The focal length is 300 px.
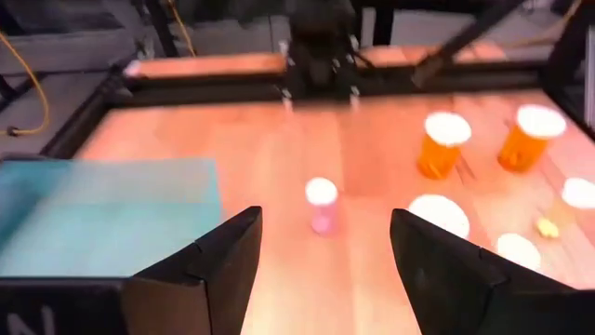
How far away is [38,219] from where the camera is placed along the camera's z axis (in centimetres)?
35.8

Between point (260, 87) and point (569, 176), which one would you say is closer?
point (569, 176)

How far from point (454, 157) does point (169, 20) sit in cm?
230.1

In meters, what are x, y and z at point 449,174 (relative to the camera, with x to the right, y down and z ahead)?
(0.183, 0.005, 0.367)

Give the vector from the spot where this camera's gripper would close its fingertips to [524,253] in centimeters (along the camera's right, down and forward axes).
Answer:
(16.1, 4.4, 11.8)

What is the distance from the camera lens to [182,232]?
335 millimetres

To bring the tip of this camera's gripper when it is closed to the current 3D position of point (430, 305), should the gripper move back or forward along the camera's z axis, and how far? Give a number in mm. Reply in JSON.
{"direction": "back", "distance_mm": 31}

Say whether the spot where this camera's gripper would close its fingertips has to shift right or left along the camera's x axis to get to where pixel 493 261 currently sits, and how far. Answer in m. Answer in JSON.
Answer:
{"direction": "right", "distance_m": 0.033}

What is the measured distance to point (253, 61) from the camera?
0.587m

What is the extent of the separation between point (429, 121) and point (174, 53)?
2.285 m

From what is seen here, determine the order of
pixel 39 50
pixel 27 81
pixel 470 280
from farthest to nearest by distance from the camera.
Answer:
pixel 39 50, pixel 27 81, pixel 470 280

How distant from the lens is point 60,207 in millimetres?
369

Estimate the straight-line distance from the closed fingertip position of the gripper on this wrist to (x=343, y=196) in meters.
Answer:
0.249

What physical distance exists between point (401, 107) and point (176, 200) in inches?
13.82

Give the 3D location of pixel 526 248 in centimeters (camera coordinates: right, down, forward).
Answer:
(17.4, 6.0, 22.9)

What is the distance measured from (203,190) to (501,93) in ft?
1.566

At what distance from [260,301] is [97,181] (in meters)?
0.235

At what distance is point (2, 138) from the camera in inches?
78.26

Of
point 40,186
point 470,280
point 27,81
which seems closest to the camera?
point 470,280

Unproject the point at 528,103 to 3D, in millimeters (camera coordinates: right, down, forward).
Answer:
(349, -102, 456)

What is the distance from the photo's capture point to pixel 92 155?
0.436m

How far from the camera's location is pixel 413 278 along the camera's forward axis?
0.088 meters

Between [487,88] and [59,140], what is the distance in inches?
25.99

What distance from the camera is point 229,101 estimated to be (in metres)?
0.506

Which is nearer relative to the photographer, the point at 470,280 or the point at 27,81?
the point at 470,280

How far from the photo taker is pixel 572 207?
10.49 inches

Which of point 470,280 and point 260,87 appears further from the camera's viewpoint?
point 260,87
